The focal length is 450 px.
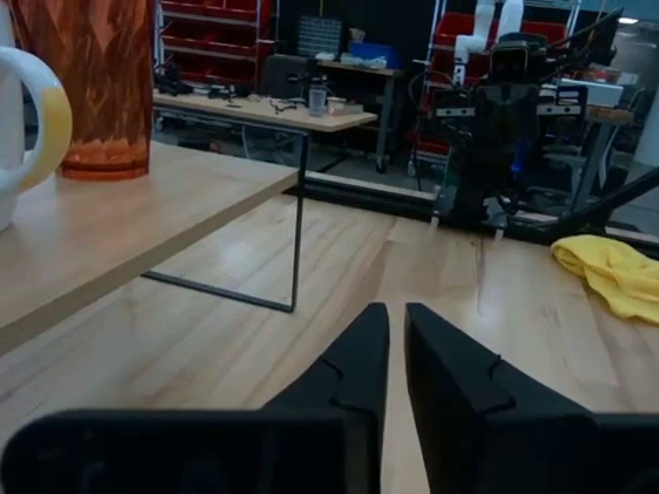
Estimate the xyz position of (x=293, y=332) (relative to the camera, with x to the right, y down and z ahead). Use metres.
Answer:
(-0.034, 0.082, 0.426)

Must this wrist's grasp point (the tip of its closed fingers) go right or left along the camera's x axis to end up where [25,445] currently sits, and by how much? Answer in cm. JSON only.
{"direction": "left", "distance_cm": 4.3}

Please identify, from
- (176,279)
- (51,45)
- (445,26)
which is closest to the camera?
(51,45)

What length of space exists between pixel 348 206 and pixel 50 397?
0.552 m

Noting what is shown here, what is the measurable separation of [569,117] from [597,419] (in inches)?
22.62

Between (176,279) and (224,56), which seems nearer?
(176,279)

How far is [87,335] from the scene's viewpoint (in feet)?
1.302

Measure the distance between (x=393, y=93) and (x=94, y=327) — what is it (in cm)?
427.8

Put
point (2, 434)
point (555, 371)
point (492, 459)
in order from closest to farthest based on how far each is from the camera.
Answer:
point (492, 459)
point (2, 434)
point (555, 371)

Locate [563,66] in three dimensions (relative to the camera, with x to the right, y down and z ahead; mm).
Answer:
(303, -234, 552)

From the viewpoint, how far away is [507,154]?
64.9cm

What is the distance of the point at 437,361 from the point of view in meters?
0.076

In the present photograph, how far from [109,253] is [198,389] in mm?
166

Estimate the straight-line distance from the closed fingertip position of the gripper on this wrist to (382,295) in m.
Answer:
0.401

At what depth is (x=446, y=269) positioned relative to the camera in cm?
58.5

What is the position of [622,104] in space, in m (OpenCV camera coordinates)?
(1.661, -0.806, 2.388)

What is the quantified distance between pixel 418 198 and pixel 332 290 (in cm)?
37.5

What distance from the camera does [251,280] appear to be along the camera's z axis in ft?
1.682

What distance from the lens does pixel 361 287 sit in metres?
0.519

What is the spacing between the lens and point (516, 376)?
0.067 m

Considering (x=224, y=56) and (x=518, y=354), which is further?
(x=224, y=56)

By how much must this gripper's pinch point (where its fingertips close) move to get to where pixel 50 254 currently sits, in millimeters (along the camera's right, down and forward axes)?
(-146, -17, 104)

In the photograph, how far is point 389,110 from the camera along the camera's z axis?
4325 mm

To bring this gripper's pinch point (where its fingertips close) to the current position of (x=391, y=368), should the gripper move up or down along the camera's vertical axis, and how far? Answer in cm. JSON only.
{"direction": "down", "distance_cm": 8.6}

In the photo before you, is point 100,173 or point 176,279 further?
point 176,279

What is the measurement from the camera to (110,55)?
0.286 m

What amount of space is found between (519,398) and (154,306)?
1.427 ft
